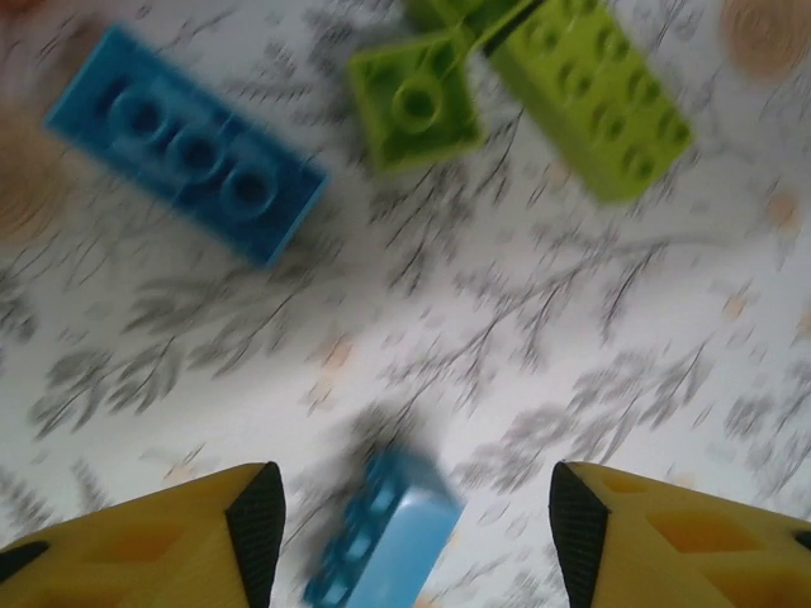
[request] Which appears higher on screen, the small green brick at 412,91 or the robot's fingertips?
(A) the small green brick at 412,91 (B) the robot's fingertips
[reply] A
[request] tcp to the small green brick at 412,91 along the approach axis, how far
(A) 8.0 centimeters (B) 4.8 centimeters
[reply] A
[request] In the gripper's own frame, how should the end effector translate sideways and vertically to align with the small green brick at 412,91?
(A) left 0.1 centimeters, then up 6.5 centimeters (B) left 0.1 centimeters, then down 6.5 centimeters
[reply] A
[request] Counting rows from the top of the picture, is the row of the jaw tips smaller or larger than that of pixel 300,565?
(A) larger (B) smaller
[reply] B
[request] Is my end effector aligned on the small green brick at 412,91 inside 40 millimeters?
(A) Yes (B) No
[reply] B
